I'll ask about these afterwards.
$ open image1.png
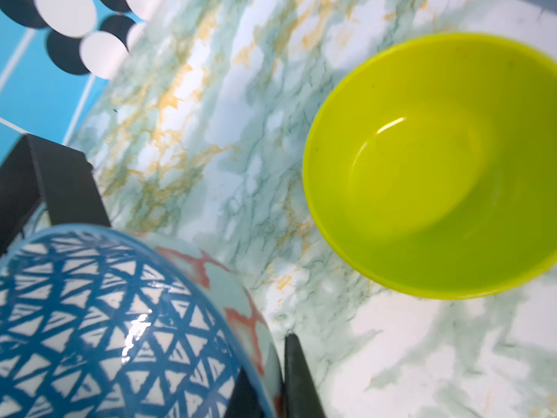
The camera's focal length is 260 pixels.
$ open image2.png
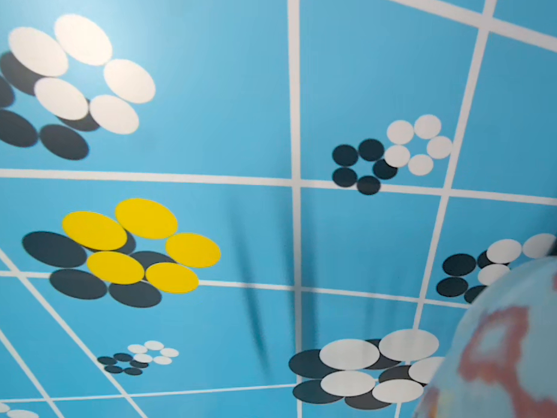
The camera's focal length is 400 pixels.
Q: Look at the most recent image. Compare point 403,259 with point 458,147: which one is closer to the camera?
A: point 458,147
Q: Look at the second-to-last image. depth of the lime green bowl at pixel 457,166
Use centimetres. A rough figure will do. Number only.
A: 15
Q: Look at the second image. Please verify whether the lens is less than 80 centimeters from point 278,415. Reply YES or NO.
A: YES.
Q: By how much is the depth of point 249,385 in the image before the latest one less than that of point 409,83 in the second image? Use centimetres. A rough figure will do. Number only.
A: 12
